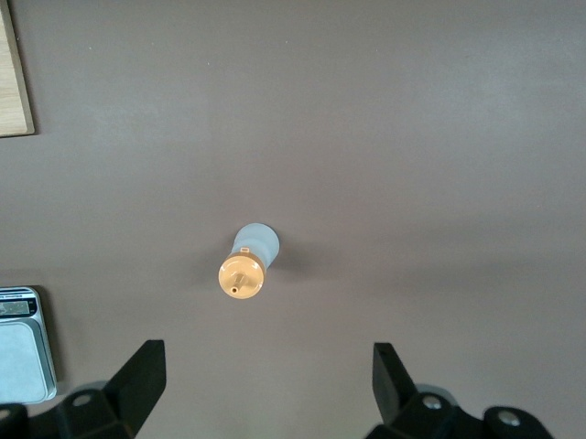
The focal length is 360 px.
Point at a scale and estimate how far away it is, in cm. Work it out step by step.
Location: (27, 370)
Edge pixels: (28, 287), (28, 402)
Span in the image = 402 - 287 = 115 px
Real span: about 19.4 cm
Depth = focal length * real span / span in the image = 360 * 19.4 / 115 = 60.7 cm
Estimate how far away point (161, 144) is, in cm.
54.4
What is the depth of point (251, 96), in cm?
52.8
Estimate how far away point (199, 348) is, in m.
0.603
